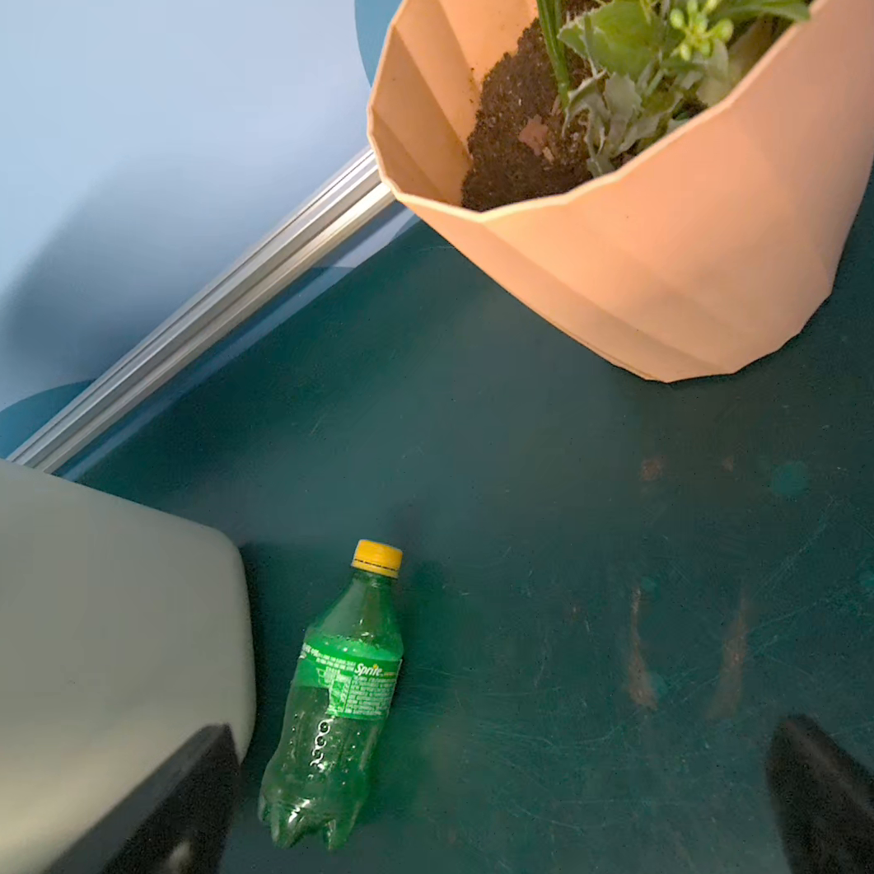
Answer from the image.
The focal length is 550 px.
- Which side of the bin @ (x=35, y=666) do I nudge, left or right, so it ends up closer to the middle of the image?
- left
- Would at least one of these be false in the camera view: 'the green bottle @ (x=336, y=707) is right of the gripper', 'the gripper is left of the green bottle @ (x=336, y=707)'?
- yes
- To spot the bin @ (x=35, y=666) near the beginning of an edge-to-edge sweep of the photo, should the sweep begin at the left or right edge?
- left
